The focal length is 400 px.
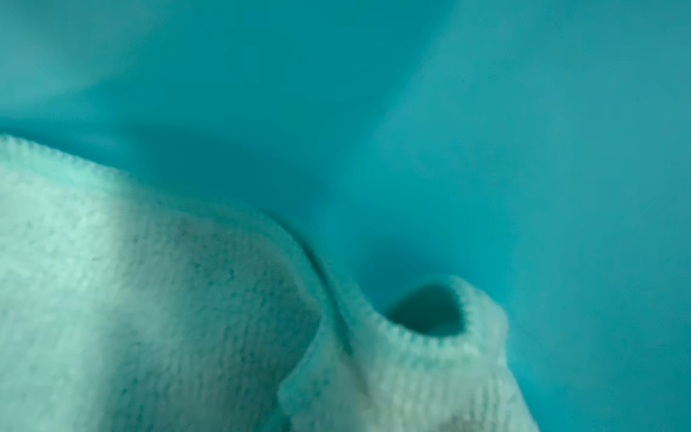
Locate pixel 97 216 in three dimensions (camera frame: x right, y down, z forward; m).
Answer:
(-0.057, 0.000, 0.096)

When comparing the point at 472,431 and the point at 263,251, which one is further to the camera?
the point at 263,251

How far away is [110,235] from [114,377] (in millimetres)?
30

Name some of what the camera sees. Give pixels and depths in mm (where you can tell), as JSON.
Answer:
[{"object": "cloth", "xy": [52, 335], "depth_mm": 89}, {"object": "teal inner wall", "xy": [606, 121]}]

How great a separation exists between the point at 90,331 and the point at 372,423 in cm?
6.5

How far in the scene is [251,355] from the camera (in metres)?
0.10

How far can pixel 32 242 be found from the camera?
9.0 centimetres

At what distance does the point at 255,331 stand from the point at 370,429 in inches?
1.43

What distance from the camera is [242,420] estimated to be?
0.10 m

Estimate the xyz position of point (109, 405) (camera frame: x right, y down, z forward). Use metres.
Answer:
(-0.052, 0.039, 0.091)

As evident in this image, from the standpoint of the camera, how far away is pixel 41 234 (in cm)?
9.1

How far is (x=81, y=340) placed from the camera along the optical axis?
0.09 meters

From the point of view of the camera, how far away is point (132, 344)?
93 millimetres

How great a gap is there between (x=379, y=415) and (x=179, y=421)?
4.9cm

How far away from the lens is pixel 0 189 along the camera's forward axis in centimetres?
9.0

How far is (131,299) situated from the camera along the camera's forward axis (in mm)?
95
